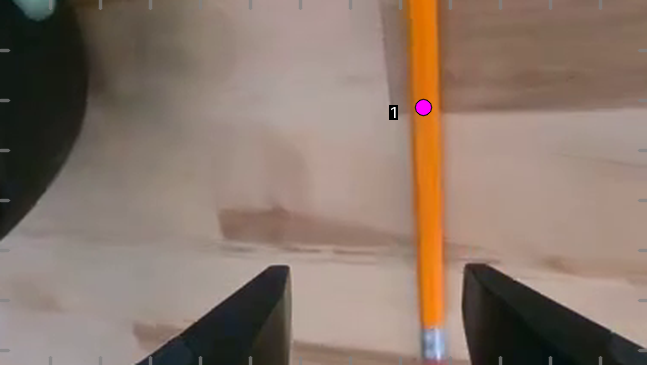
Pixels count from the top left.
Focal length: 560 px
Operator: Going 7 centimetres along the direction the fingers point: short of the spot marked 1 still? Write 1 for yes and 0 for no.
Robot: 0
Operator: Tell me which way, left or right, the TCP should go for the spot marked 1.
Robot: right
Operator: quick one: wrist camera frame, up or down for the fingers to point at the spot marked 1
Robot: up
